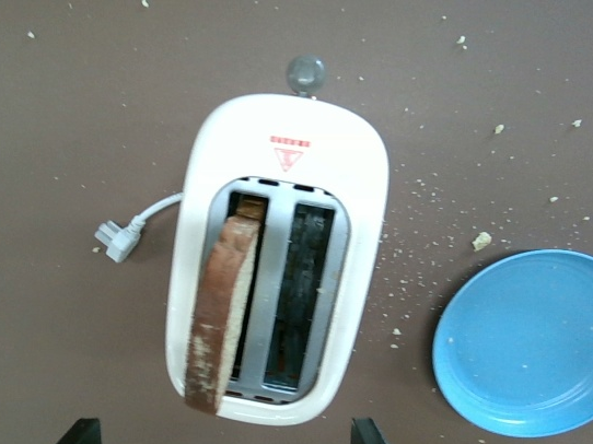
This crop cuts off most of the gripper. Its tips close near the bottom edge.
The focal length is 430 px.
[request] How distant is the blue plate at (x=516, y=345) from the gripper fingertips (inches)?
[reply] 15.4 inches.
